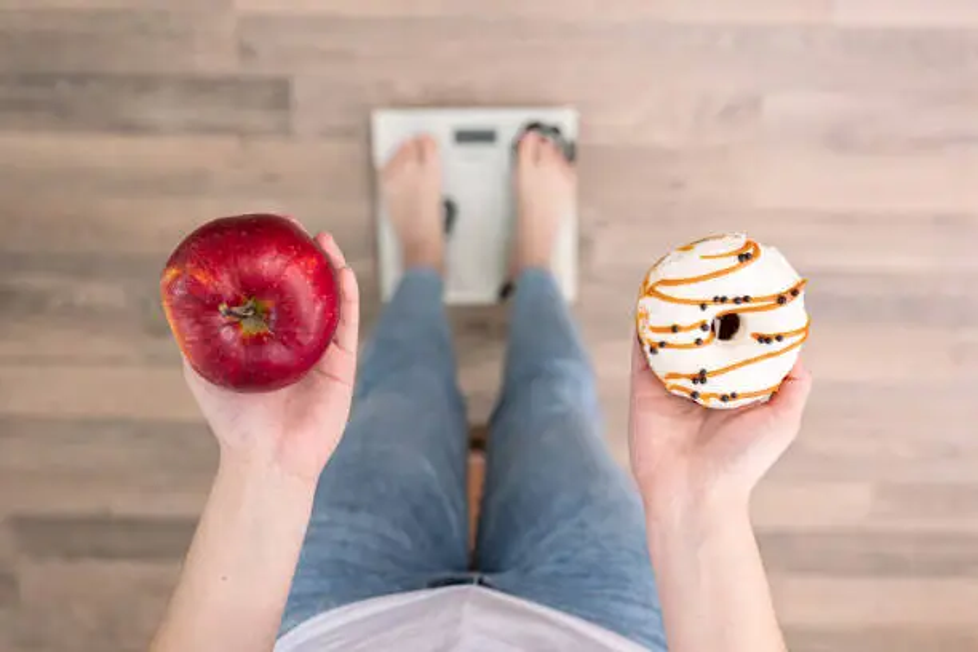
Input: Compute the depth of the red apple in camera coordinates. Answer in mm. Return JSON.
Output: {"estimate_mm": 598}
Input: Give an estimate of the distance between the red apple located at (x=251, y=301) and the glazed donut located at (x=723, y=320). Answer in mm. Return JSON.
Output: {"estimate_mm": 224}
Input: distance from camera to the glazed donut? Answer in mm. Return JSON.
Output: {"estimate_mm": 623}
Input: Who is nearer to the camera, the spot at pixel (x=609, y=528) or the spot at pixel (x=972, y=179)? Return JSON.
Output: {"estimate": "spot at pixel (x=609, y=528)"}
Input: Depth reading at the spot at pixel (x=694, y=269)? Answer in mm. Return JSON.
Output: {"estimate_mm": 609}
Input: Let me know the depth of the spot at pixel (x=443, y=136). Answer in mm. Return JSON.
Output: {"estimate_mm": 915}
